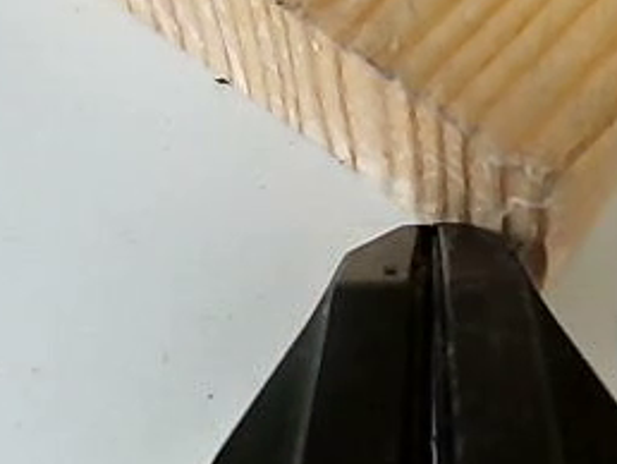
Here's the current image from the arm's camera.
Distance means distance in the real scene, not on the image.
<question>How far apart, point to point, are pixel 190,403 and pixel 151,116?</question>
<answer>4.4 cm</answer>
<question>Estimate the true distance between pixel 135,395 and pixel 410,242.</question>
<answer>4.2 cm</answer>
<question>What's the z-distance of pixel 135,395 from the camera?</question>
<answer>9.9 cm</answer>
